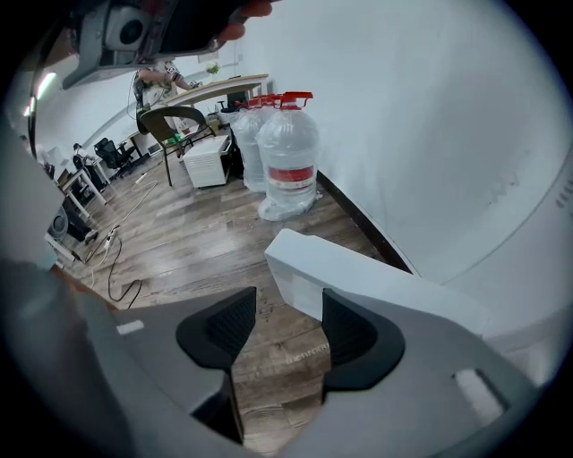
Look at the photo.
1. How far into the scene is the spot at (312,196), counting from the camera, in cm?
66.7 cm
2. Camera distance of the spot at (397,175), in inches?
13.7 in
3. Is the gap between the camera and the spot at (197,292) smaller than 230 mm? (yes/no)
no
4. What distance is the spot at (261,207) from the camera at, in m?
0.678 m
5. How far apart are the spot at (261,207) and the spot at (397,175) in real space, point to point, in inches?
23.2 in
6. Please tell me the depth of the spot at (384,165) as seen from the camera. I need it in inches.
15.0 in
